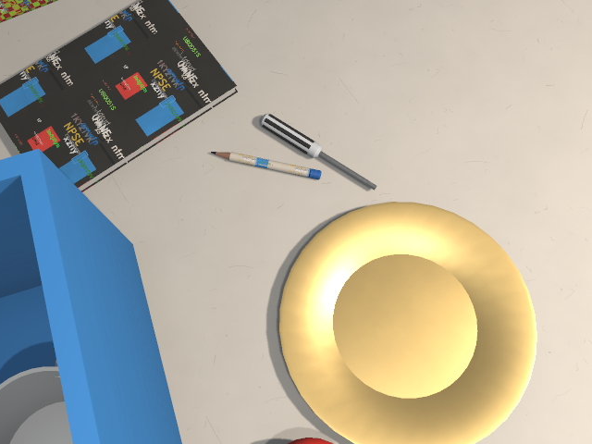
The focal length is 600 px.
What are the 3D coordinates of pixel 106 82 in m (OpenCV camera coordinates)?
(-0.193, -0.142, 0.609)

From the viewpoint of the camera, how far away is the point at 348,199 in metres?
0.585

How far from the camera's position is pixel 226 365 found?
1.765 ft

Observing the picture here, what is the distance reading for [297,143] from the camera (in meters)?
0.589

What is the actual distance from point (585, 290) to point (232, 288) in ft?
1.056

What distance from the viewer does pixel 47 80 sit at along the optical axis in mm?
610

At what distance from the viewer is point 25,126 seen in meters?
0.594

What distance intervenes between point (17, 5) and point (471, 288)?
0.700m

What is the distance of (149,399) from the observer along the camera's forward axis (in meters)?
0.449

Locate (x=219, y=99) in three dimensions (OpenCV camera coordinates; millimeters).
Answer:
(-78, -125, 612)

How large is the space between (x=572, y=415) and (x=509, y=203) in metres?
0.195

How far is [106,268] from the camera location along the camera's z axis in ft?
1.444

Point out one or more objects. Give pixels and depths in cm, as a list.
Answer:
- pen (270, 165): 58.6 cm
- plate (408, 326): 54.4 cm
- screwdriver (305, 144): 58.5 cm

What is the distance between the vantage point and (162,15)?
63.2 centimetres

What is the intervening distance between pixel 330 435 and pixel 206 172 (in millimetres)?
270
